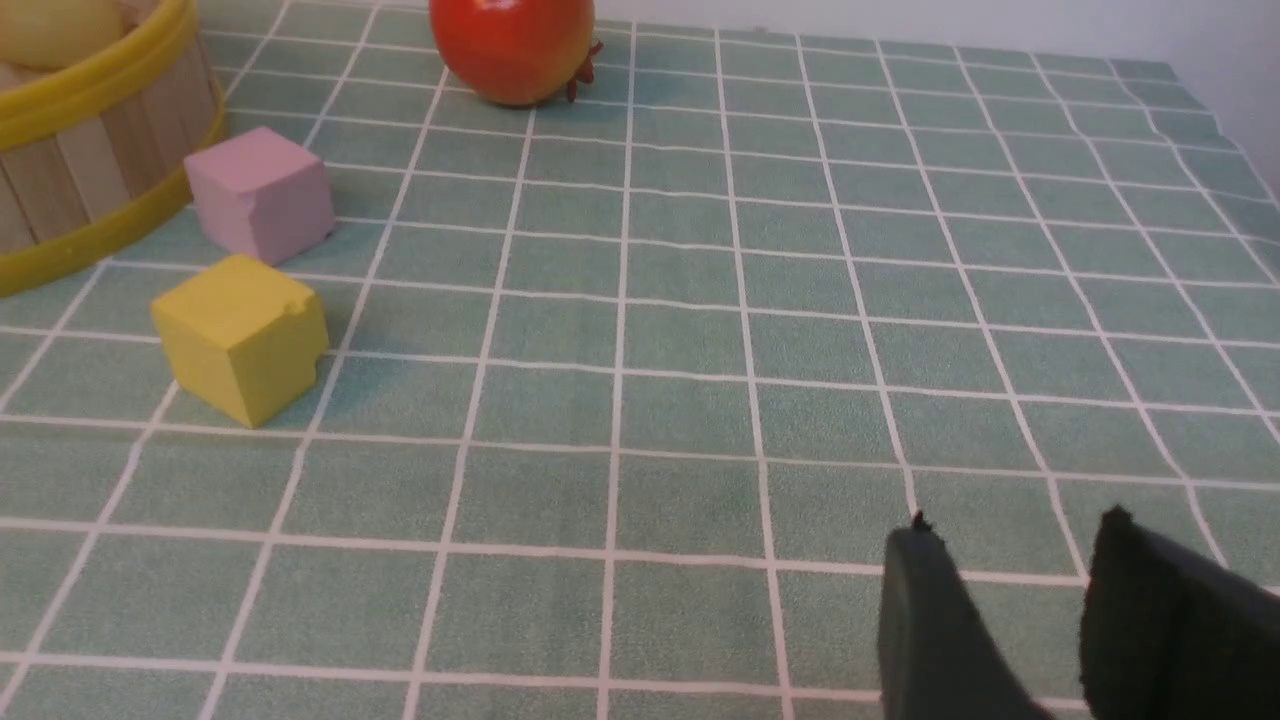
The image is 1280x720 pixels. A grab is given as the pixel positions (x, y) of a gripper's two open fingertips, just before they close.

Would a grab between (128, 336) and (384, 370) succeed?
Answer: Yes

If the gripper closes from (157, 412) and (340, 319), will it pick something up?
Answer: Yes

